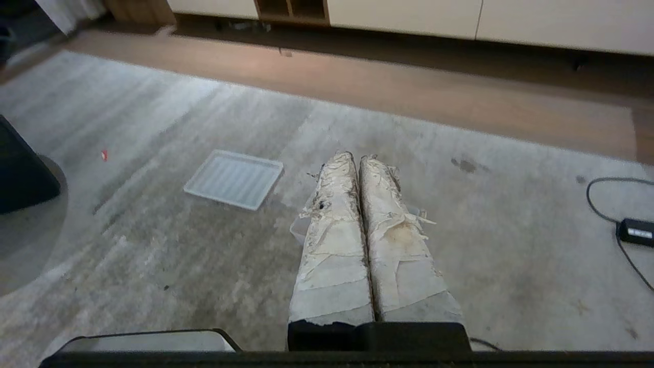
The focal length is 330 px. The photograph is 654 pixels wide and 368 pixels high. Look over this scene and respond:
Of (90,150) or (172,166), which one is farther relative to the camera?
(90,150)

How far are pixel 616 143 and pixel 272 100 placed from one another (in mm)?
1143

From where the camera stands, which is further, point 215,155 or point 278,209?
point 215,155

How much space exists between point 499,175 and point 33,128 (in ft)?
6.026

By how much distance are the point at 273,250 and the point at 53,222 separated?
749 mm

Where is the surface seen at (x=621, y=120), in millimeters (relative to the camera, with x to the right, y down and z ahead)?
(909, -204, 1005)

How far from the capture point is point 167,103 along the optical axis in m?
1.393

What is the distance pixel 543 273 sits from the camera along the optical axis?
738 millimetres

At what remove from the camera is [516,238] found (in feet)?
2.617

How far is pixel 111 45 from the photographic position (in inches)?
73.99

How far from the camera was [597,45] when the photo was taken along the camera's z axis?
3.417 feet

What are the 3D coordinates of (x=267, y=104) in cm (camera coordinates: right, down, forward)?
(-23.6, -32.2, 128.7)

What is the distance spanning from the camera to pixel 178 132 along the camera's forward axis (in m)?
1.246

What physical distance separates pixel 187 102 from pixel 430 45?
1060mm

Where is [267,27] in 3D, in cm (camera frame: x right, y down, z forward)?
(-31.5, -83.5, 172.4)

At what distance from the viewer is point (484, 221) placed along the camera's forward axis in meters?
0.838

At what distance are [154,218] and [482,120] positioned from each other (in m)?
1.079

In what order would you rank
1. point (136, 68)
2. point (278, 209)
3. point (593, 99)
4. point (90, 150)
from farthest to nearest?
point (136, 68), point (90, 150), point (593, 99), point (278, 209)

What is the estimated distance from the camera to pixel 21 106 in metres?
1.543

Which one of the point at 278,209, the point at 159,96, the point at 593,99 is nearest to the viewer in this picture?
the point at 278,209

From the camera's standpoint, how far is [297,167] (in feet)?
3.412

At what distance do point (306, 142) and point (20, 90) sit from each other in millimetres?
1615

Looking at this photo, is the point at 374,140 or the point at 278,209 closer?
the point at 278,209
